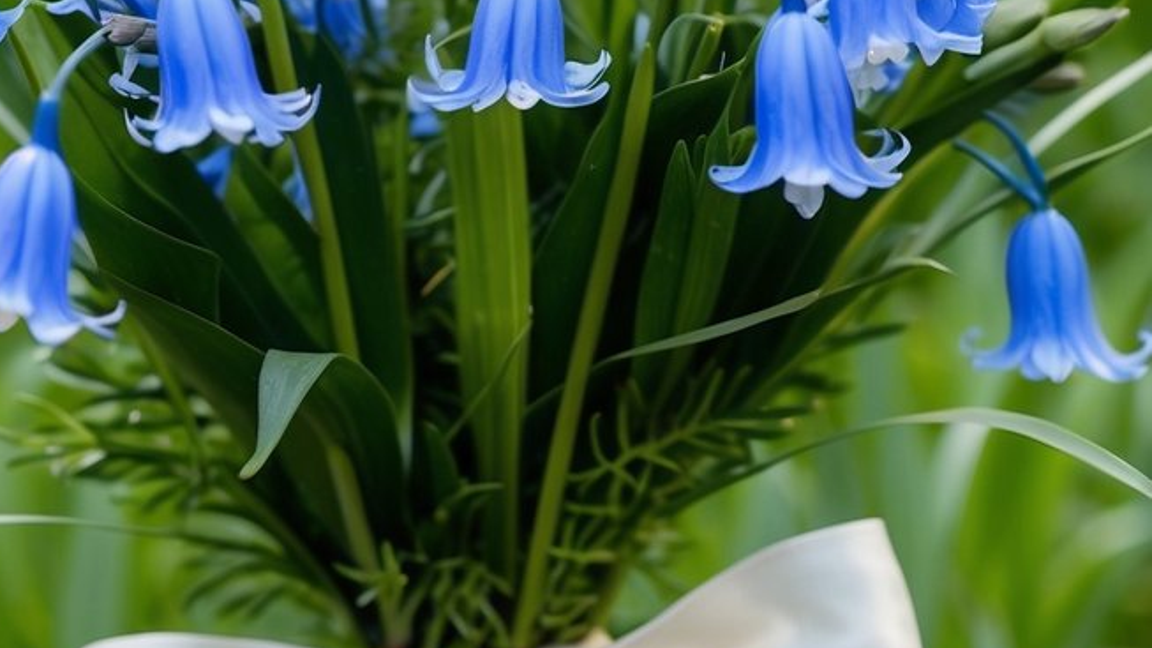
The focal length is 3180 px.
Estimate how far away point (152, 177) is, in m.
0.36
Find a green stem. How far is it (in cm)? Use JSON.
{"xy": [583, 350], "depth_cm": 36.6}
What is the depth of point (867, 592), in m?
0.40
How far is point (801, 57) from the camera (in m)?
0.33
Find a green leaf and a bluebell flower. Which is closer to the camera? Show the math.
Green leaf: at (494, 293), depth ≈ 36.6 cm
Bluebell flower: at (20, 248), depth ≈ 32.5 cm
Comparison: 32.5 < 36.6
Answer: bluebell flower
